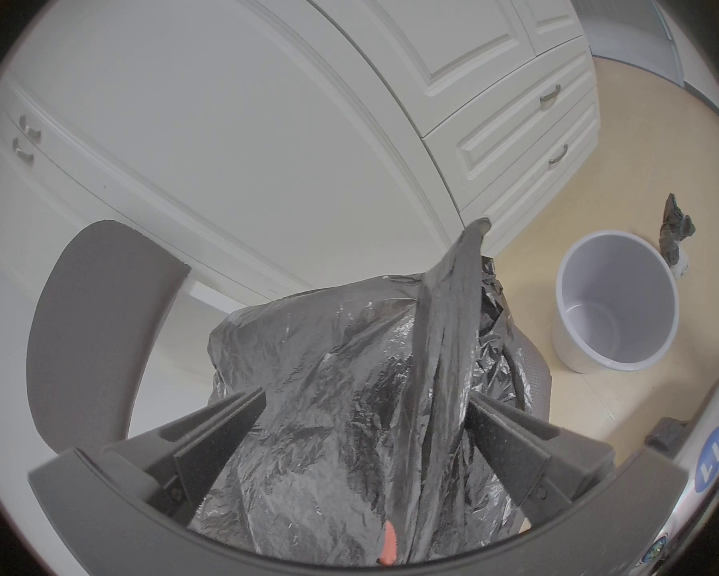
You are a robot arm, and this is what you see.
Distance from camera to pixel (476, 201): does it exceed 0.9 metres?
no
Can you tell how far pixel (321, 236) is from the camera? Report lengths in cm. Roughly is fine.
35
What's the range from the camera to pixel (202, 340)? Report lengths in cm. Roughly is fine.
40
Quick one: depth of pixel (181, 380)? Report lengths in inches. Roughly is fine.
17
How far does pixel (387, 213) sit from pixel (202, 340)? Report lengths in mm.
484
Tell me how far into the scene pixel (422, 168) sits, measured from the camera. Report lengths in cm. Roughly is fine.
32
